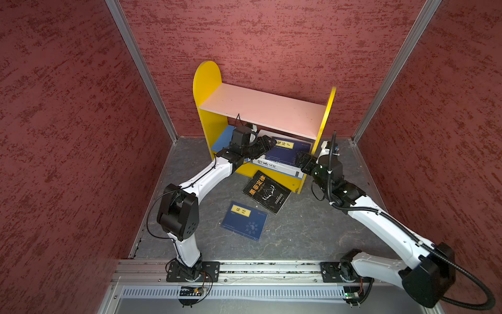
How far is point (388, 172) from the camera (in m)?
0.975
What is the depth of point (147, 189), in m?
0.983
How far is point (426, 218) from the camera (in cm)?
75.4
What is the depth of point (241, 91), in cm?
88.2
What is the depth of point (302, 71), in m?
0.936
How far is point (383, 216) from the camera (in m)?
0.483
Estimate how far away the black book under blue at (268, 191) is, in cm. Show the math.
Edges: (250, 179), (286, 203)
Physical size ~ 22.0 cm
Size in the image = sqrt((286 - 250)**2 + (203 - 179)**2) = 43 px
Focal length ~ 190 px
Depth = focal length * physical size / size in the image = 190 * 22.0 / 43 = 97.2 cm
